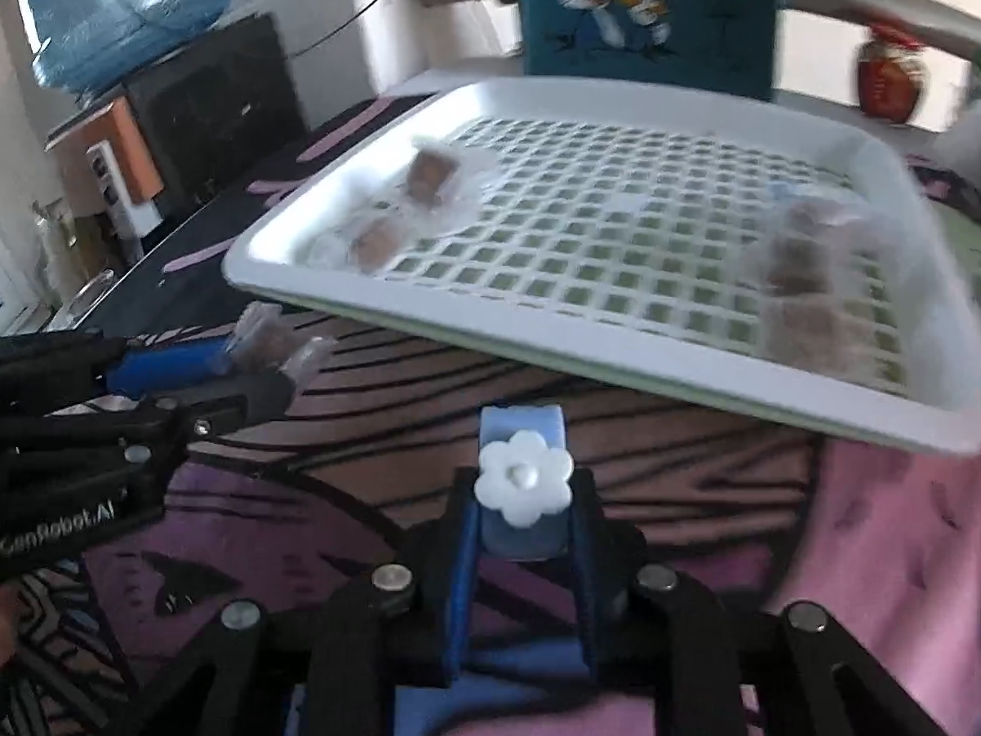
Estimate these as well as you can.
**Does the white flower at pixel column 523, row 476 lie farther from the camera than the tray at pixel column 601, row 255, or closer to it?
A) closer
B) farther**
A

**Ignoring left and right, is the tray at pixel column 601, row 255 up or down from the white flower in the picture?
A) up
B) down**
A

